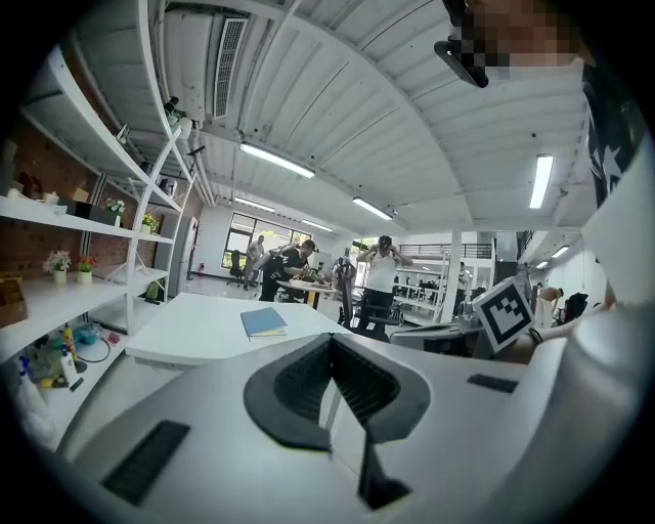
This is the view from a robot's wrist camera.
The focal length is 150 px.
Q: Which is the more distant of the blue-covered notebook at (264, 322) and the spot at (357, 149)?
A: the spot at (357, 149)
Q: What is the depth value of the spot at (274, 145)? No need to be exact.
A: roughly 214 centimeters
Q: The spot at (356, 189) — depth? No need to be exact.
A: roughly 314 centimeters
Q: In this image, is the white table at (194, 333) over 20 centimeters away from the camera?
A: yes
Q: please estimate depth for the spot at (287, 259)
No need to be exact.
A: roughly 224 centimeters
